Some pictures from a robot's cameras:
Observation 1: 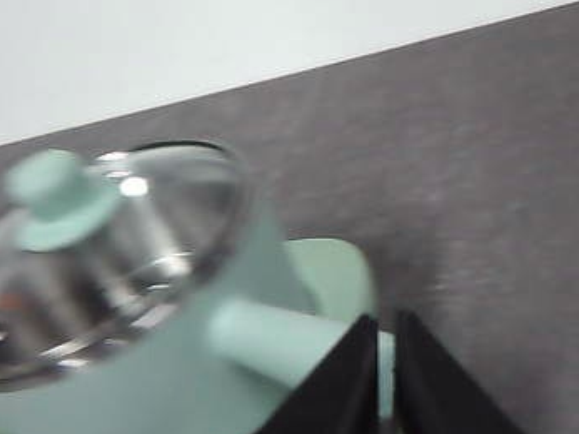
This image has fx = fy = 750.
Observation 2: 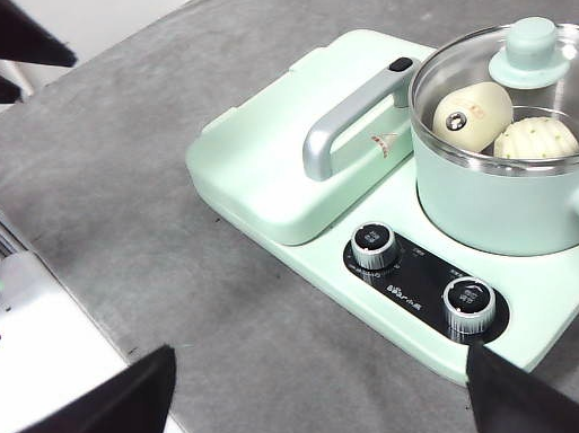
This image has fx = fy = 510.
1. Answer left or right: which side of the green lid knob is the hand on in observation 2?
left
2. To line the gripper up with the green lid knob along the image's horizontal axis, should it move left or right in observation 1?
left
